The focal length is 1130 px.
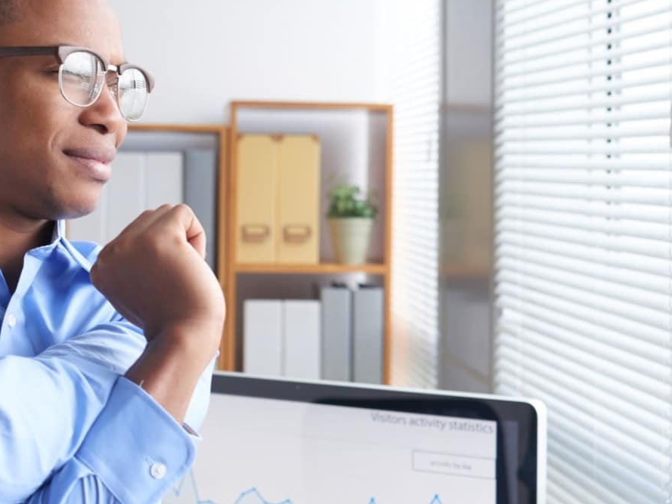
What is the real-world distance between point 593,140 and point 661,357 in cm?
46

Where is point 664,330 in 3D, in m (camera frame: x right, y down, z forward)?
(0.44, 0.11, 1.58)

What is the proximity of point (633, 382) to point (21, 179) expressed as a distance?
101 centimetres

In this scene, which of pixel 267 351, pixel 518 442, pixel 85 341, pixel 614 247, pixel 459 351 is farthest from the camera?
pixel 267 351

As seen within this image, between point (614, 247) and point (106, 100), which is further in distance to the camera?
point (614, 247)

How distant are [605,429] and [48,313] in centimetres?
105

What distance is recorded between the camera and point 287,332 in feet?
10.7

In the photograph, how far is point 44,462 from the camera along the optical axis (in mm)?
821

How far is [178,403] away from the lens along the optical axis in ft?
2.96

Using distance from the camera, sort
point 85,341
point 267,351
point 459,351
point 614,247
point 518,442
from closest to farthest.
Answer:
1. point 85,341
2. point 518,442
3. point 614,247
4. point 459,351
5. point 267,351

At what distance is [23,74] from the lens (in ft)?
3.34

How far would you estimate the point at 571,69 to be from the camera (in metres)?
2.05

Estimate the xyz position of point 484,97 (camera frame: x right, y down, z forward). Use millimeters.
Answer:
(309, -323, 2443)

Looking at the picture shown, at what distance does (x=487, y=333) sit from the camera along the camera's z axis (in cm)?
240

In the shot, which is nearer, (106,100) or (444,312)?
(106,100)

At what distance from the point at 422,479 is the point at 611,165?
25.0 inches

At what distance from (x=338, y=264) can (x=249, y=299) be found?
0.31 meters

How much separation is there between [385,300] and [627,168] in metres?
1.69

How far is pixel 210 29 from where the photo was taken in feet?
11.3

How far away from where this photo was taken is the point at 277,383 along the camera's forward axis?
145 cm

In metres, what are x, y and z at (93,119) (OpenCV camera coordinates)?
(-0.22, -0.12, 1.02)

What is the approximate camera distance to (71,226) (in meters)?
3.12

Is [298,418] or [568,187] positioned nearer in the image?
[298,418]
